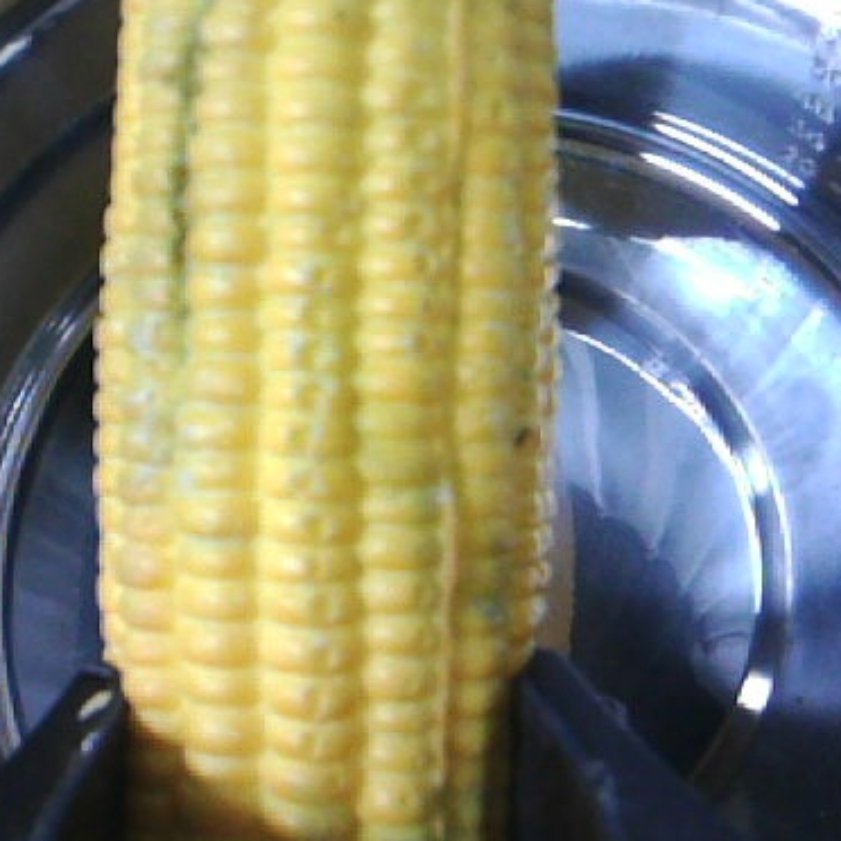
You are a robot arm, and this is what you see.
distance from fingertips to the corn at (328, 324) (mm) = 48
